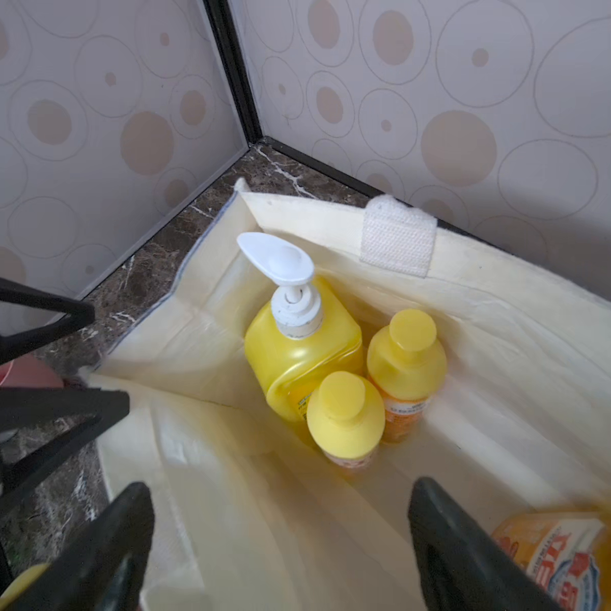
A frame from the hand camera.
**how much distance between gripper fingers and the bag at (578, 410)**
The bag at (578, 410) is 17.5 cm away.

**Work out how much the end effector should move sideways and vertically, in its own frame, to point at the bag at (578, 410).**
In the gripper's frame, pointing the fingers straight at the bag at (578, 410) calls for a shift of 15.4 cm to the right and 3.8 cm down.

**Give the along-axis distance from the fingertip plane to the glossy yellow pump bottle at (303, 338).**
14.3 cm from the fingertips.

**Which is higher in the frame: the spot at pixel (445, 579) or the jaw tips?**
In the frame, the jaw tips appear higher than the spot at pixel (445, 579).

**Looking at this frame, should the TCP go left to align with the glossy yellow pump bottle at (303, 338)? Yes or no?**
No.

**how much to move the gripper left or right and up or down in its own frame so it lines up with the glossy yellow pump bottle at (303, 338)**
Go 1.5 cm to the right and 4.0 cm down.

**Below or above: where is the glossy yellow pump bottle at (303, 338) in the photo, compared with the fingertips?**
The glossy yellow pump bottle at (303, 338) appears above the fingertips in the photo.

